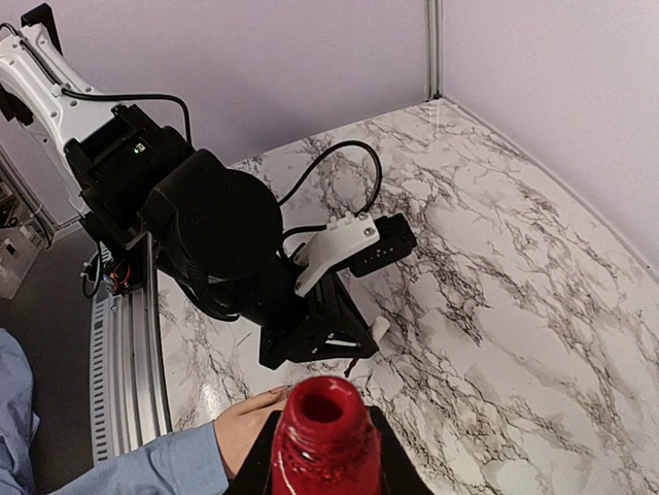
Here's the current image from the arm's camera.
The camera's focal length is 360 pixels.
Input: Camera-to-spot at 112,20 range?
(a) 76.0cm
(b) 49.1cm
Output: b
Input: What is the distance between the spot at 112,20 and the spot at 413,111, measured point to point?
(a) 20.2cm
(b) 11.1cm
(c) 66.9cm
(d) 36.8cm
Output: c
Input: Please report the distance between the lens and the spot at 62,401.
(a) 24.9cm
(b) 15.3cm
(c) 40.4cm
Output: c
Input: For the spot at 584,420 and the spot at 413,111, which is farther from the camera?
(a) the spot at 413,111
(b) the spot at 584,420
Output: a
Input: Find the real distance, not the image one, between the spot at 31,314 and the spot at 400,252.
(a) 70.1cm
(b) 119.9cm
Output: a
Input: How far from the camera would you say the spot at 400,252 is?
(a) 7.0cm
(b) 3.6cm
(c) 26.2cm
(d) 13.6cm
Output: c
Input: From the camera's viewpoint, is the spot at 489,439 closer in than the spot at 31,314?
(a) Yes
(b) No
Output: a
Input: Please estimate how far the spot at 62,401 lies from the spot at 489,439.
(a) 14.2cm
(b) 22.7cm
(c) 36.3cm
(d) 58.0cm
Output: d
